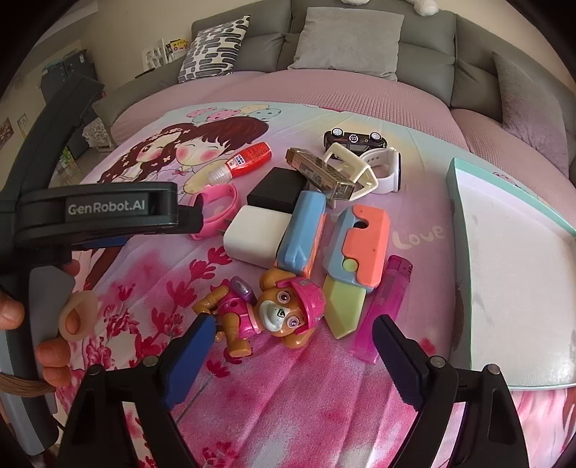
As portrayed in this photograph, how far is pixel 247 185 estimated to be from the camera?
222mm

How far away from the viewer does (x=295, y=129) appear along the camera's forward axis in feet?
0.93

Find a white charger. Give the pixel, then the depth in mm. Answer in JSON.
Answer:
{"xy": [256, 234], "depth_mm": 154}

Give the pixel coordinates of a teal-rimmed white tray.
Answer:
[457, 173]

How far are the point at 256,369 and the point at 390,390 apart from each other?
85 mm

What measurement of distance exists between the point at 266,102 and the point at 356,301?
437 millimetres

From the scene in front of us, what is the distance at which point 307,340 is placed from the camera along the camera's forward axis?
12.7 centimetres

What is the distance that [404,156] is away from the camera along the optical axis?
237mm

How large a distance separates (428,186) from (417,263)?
0.357 feet

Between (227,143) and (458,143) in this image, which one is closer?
(227,143)

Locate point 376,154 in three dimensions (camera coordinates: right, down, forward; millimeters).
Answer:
(92, -109, 213)

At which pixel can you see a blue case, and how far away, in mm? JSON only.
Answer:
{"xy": [302, 230], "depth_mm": 138}

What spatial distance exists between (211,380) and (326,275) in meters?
0.11

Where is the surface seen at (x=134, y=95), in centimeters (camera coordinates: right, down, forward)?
(-93.7, -94.6, 80.4)

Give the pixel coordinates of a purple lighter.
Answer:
(382,310)

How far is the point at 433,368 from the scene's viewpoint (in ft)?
0.20

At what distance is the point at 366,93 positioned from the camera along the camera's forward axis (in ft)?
1.34

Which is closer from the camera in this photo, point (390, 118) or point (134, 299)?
point (134, 299)

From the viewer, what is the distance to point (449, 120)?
373 mm

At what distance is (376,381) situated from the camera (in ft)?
0.37

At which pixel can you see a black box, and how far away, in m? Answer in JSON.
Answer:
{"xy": [277, 191], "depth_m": 0.175}

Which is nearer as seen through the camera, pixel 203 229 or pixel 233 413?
pixel 233 413
